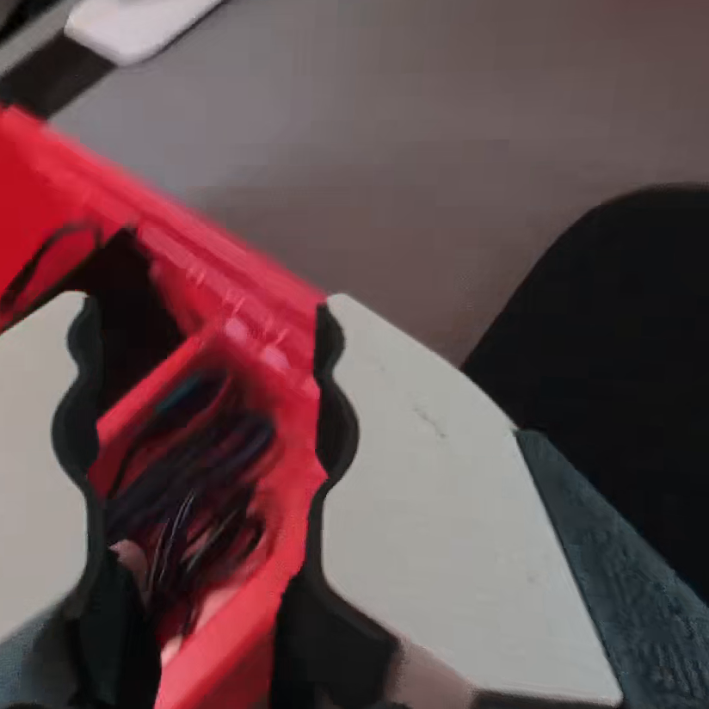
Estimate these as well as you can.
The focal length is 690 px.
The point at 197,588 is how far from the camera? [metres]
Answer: 0.251 metres or so.
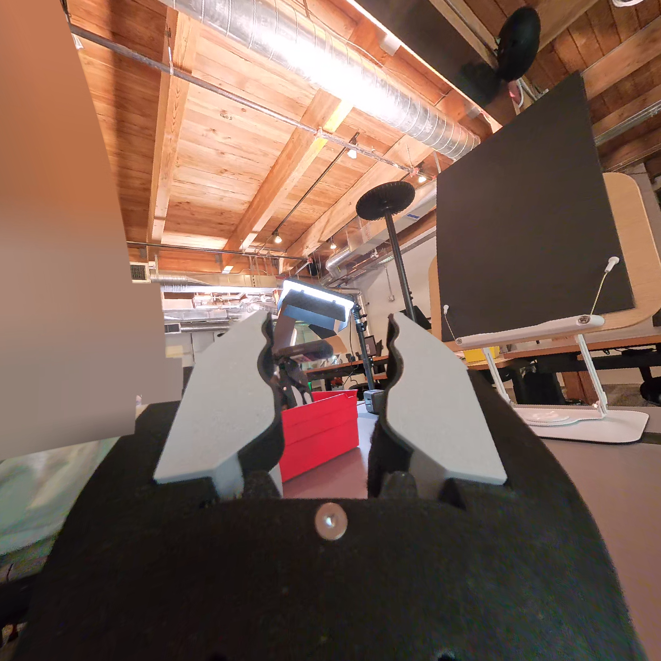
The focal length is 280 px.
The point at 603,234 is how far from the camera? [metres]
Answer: 0.397 metres or so.
